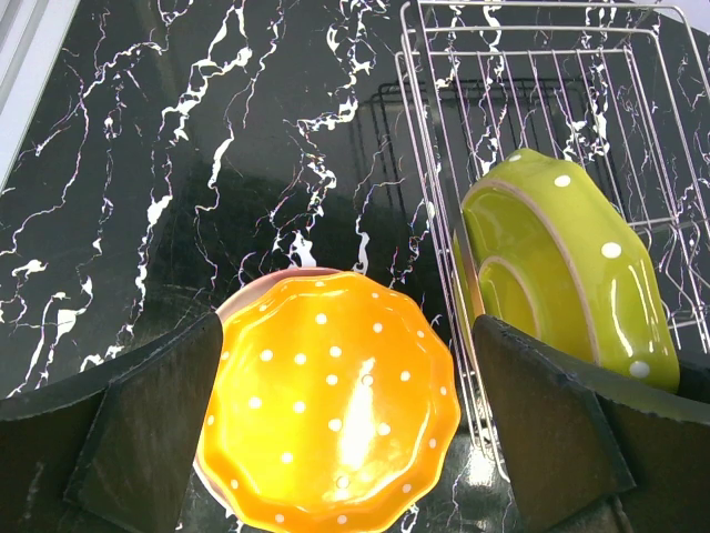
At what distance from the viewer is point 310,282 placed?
0.323m

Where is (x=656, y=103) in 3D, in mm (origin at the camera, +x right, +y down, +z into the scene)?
(353, -196, 503)

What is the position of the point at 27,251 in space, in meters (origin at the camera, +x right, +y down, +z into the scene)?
(-0.253, -0.015, 0.328)

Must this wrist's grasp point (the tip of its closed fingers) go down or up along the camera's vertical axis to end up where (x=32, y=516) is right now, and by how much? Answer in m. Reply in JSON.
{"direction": "down", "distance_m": 0.018}

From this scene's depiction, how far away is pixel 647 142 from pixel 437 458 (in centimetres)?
42.9

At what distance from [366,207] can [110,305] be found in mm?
228

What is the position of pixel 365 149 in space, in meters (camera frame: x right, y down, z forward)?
(0.008, -0.114, 0.408)

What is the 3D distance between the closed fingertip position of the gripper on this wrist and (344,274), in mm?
178

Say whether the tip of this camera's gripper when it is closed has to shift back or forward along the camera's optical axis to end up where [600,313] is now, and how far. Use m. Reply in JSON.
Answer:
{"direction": "forward", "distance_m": 0.021}

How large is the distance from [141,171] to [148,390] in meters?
0.314

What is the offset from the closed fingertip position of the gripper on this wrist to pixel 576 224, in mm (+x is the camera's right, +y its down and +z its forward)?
(96, -39, 36)

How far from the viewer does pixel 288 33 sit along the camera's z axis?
1.339 feet

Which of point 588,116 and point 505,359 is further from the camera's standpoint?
point 588,116

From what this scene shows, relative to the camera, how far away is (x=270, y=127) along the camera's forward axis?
0.389m

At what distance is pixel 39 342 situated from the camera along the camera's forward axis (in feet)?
1.053

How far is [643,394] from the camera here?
0.079 m

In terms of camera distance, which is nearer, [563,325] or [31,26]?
[563,325]

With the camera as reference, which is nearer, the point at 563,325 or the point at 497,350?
the point at 497,350

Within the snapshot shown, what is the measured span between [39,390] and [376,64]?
0.419 meters

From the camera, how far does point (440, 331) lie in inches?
15.61

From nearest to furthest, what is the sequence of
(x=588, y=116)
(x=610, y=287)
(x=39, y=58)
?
(x=610, y=287)
(x=39, y=58)
(x=588, y=116)

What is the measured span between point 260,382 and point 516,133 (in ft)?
1.159

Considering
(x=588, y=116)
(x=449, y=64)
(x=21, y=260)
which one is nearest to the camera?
(x=21, y=260)

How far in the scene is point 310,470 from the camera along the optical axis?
0.322 m

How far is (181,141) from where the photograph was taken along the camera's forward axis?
0.369 m

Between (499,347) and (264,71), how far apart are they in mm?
363

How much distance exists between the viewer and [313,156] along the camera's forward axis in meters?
0.394
